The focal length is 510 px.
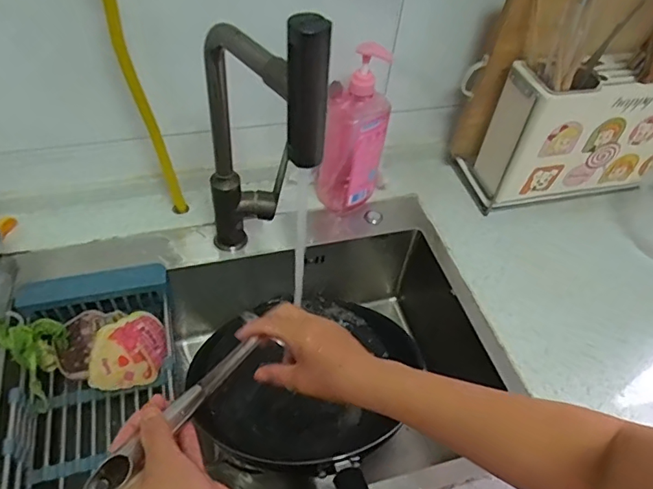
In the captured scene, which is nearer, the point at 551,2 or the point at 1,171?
the point at 551,2

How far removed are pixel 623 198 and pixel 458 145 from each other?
12.10 inches

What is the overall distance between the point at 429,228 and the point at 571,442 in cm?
48.8

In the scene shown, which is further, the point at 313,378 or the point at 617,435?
the point at 313,378

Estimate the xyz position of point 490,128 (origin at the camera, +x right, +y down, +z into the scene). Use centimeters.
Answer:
(26.3, -18.7, 81.2)

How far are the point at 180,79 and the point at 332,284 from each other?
455 mm

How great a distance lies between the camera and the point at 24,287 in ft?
2.289

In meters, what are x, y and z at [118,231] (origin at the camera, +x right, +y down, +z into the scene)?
(-0.315, -0.019, 0.765)

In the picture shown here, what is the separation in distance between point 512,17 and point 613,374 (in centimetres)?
49.4

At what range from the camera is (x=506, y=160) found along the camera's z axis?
0.785 metres

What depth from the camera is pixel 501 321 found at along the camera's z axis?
716mm

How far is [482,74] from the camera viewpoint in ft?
2.466

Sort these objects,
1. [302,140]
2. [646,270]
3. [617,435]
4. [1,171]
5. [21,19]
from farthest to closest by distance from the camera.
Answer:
[646,270] > [1,171] > [21,19] > [302,140] > [617,435]

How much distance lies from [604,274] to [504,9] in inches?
16.73

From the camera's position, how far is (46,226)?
0.762 meters

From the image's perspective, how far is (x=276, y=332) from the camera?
1.581 feet

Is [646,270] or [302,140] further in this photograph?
[646,270]

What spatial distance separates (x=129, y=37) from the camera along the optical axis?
2.137ft

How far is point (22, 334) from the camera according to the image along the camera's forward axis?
0.605 meters

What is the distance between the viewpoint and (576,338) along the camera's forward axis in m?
0.701

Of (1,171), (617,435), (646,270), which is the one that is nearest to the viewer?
(617,435)

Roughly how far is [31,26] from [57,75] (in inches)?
2.54

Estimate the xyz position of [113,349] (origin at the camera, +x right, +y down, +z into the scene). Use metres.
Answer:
(-0.282, 0.139, 0.667)
